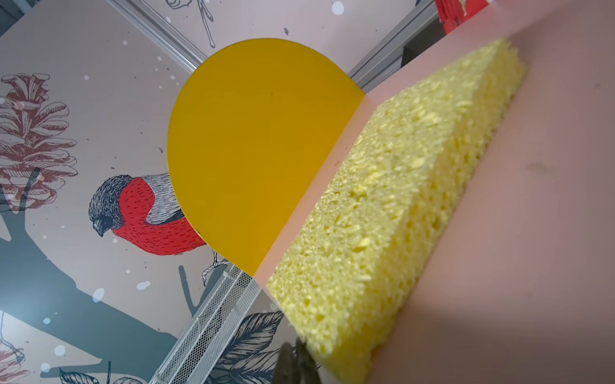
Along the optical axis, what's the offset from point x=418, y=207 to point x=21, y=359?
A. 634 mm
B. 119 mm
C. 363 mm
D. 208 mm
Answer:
C. 363 mm
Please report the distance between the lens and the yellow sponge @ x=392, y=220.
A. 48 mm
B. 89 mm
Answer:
B. 89 mm
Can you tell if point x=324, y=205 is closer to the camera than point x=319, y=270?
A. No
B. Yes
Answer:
A. No
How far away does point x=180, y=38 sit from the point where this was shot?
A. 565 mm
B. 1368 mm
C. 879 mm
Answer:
A. 565 mm
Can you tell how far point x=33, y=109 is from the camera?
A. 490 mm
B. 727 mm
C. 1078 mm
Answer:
A. 490 mm
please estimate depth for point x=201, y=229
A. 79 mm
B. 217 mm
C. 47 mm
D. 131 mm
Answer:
B. 217 mm
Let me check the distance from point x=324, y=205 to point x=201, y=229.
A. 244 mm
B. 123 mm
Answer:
B. 123 mm
